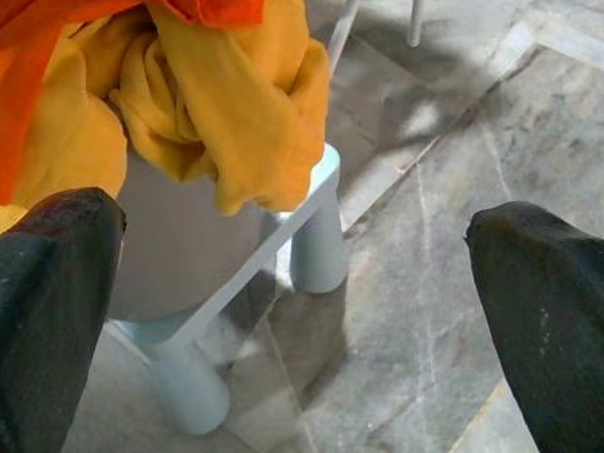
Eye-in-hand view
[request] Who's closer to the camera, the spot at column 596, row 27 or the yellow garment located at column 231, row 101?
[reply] the yellow garment located at column 231, row 101
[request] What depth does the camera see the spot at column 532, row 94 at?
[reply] roughly 104.7 cm
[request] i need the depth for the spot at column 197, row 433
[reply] roughly 69.8 cm
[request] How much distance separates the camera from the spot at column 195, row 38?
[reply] roughly 21.2 cm
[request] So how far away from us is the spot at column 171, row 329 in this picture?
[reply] roughly 49.7 cm
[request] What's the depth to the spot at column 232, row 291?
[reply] roughly 54.6 cm
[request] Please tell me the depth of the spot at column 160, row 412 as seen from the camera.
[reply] roughly 72.8 cm
